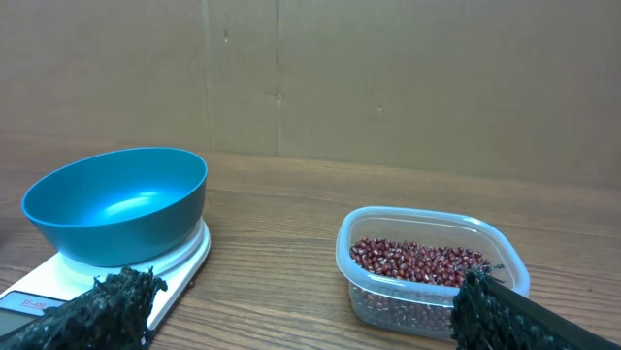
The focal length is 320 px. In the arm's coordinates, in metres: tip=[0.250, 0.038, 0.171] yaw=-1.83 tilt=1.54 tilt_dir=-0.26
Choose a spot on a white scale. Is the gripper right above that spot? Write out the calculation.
White scale: at (59, 281)
Spot straight below the gripper: below the picture
Offset right in the picture ≈ -0.236 m
Offset up in the picture ≈ 0.152 m
Picture right, in the arm's axes = (cos(yaw), sin(yaw)) = (cos(-1.83), sin(-1.83)) = (-0.256, -0.967)
Picture up, in the arm's axes = (-sin(yaw), cos(yaw)) = (0.967, -0.256)
Move = offset right * picture right + offset up * picture up = -0.236 * (-0.256, -0.967) + 0.152 * (0.967, -0.256) = (0.207, 0.189) m
Goal = tip + move = (0.250, 0.038) + (0.207, 0.189) = (0.457, 0.227) m
Distance to move = sqrt(0.207^2 + 0.189^2) = 0.280 m
Lined up (within 0.02 m)? 0.280 >= 0.02, so no
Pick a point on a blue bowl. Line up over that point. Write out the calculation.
Blue bowl: at (113, 208)
Spot straight below the gripper: below the picture
Offset right in the picture ≈ -0.232 m
Offset up in the picture ≈ 0.246 m
Picture right, in the arm's axes = (cos(yaw), sin(yaw)) = (cos(-1.83), sin(-1.83)) = (-0.256, -0.967)
Picture up, in the arm's axes = (-sin(yaw), cos(yaw)) = (0.967, -0.256)
Move = offset right * picture right + offset up * picture up = -0.232 * (-0.256, -0.967) + 0.246 * (0.967, -0.256) = (0.297, 0.161) m
Goal = tip + move = (0.250, 0.038) + (0.297, 0.161) = (0.547, 0.199) m
Distance to move = sqrt(0.297^2 + 0.161^2) = 0.338 m
Lined up to begin with (within 0.02 m)? 0.338 >= 0.02, so no
